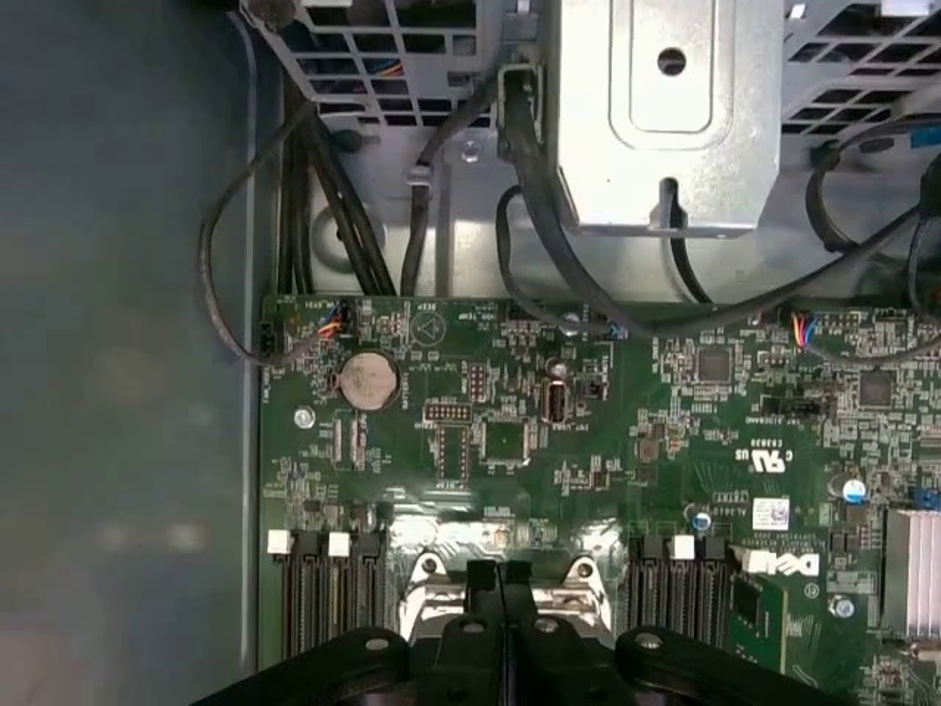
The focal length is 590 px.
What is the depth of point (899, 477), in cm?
20.7
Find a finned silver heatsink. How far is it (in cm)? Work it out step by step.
Location: (913, 530)
Edges: (911, 511), (911, 637)
Span in the image = 637 − 511 = 126 px
Real span ≈ 4.5 cm
Depth = focal length × real span ÷ span in the image = 590 × 4.5 ÷ 126 = 21.1 cm
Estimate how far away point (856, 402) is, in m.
0.207
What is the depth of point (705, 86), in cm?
12.5
